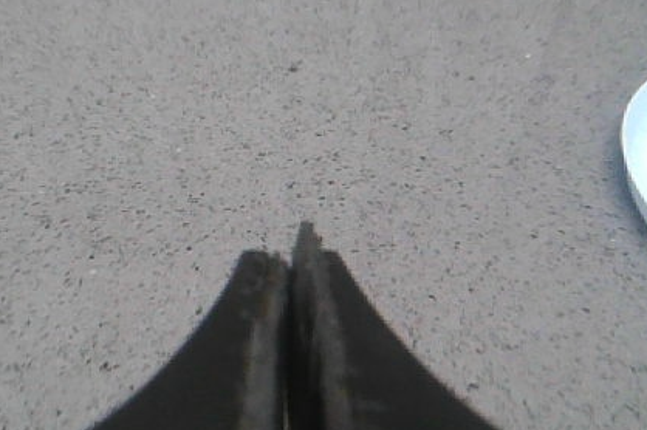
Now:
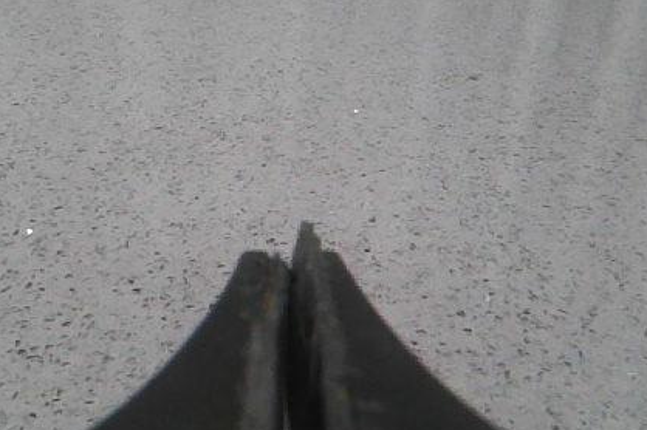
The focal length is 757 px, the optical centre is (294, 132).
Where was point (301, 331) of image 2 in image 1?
on the gripper
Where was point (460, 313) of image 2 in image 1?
hidden
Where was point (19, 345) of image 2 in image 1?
out of view
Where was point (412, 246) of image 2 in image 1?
hidden
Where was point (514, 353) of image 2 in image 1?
out of view
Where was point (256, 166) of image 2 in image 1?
[83, 263]
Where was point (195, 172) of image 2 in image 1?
[23, 287]
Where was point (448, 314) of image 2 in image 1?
hidden
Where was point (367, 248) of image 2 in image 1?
hidden
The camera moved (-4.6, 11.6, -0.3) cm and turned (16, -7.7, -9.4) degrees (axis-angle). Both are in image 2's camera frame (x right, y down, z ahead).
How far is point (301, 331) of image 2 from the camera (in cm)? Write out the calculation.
Same point in image 1: it moves with the camera, so can't triangulate
Depth by eye: about 10.6 cm
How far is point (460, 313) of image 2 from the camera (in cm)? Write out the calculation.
Same point in image 1: hidden, so can't triangulate
Depth by eye: about 23.3 cm
